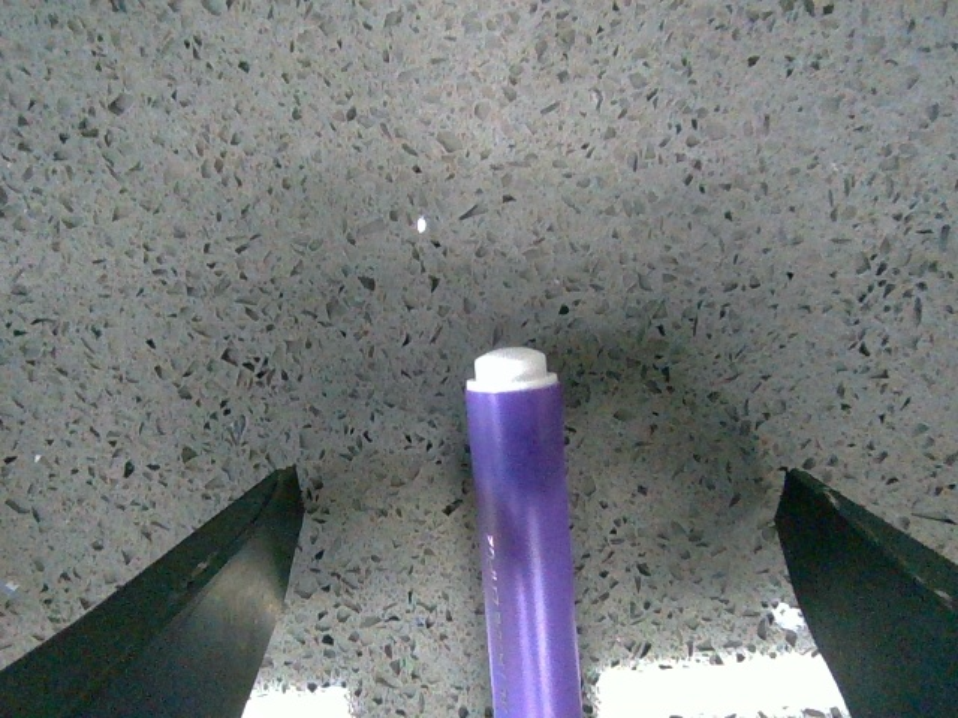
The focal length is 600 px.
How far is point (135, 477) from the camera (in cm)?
10.7
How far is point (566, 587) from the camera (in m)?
0.10
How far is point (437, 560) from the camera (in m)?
0.11
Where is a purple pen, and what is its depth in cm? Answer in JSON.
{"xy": [514, 397], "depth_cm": 9.3}
